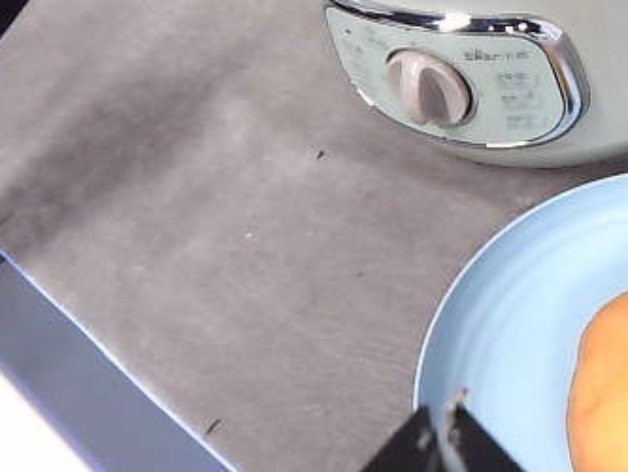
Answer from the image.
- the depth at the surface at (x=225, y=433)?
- Estimated at 41.0 cm.
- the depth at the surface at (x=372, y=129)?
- Estimated at 47.6 cm.
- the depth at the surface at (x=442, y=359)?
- Estimated at 36.6 cm.
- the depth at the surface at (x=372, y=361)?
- Estimated at 39.8 cm.
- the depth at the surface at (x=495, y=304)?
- Estimated at 37.5 cm.
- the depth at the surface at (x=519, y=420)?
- Estimated at 34.9 cm.
